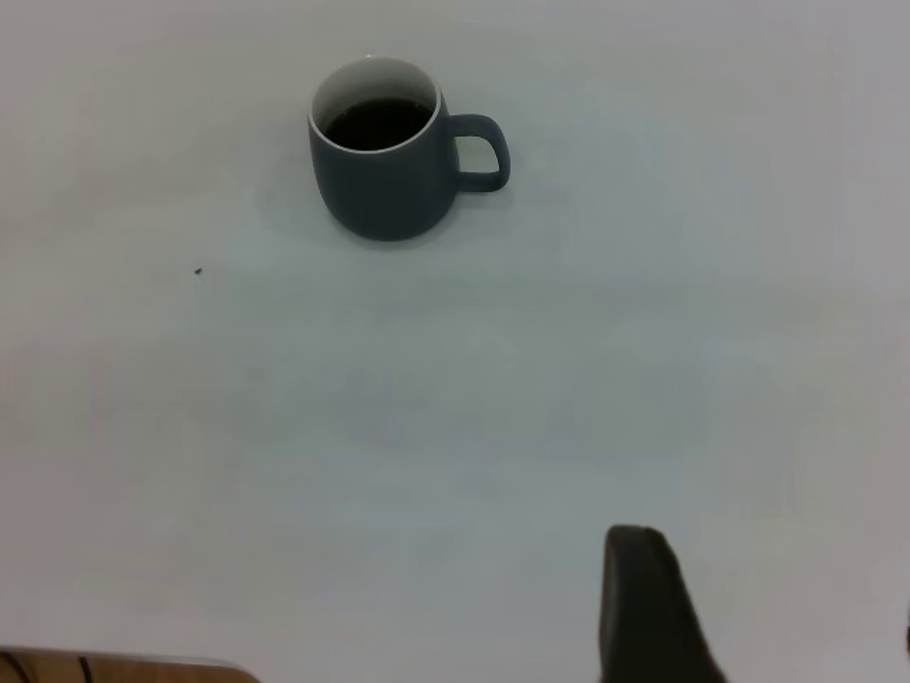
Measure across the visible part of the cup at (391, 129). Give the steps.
Physical span ~ 11.3 cm
Endpoints: (353, 63), (441, 216)
Span in pixels = sqrt((441 - 353)**2 + (216 - 63)**2) = 177 px
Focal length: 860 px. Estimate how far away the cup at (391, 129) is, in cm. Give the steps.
Depth = focal length * physical span / span in pixels = 860 * 11.3 / 177 = 54.9 cm
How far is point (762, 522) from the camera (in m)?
0.473
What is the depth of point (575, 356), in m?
0.528
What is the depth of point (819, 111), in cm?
61.3
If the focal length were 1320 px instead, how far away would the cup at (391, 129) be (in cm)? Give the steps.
Depth = focal length * physical span / span in pixels = 1320 * 11.3 / 177 = 84.3 cm
